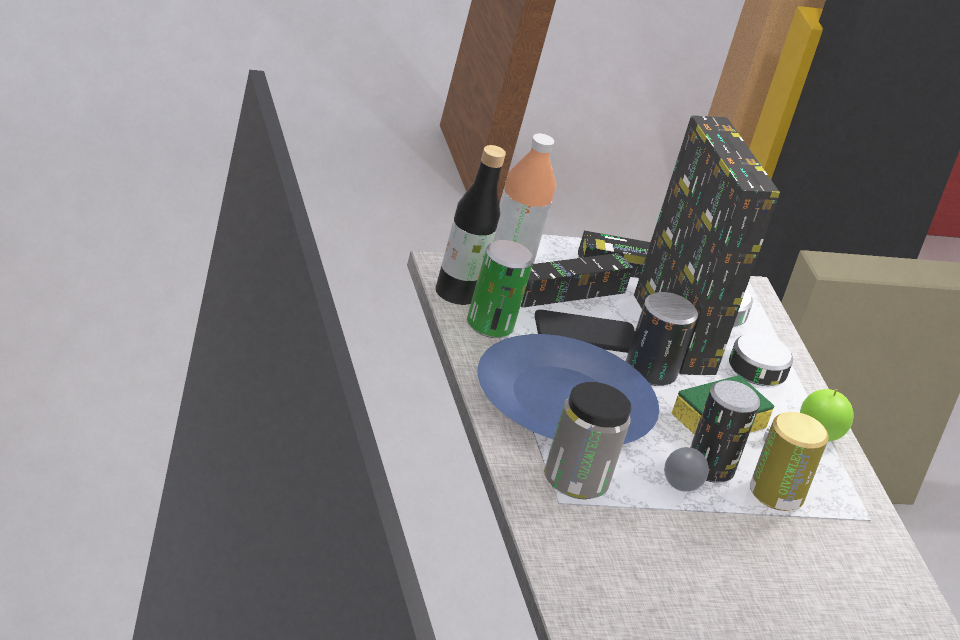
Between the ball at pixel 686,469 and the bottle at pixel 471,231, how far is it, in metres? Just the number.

0.5

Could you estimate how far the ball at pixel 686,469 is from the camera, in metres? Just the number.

3.1

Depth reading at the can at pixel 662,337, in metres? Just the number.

3.3

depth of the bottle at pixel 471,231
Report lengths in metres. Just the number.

3.3

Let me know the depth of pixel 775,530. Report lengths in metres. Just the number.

3.1

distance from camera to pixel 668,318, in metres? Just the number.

3.3

